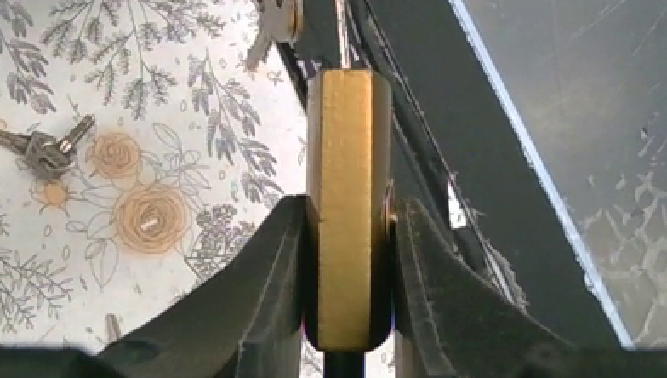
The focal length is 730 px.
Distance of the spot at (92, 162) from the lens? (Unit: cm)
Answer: 41.6 centimetres
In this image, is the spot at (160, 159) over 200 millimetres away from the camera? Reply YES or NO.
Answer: YES
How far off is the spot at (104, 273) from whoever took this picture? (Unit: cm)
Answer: 40.3 centimetres
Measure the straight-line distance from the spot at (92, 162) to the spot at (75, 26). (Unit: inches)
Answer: 3.3 inches
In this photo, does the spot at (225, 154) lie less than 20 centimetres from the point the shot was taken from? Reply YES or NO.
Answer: NO
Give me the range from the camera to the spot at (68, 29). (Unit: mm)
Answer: 430 millimetres
